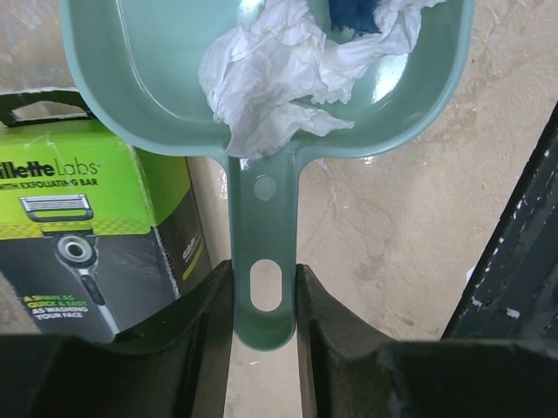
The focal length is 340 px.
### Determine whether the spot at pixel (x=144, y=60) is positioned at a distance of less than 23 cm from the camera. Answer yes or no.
Yes.

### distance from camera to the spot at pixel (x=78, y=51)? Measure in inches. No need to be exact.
5 in.

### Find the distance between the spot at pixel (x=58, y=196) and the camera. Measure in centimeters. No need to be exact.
16 cm.

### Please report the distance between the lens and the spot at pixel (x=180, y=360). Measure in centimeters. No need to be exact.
6 cm.

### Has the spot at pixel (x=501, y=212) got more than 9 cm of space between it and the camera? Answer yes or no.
Yes.

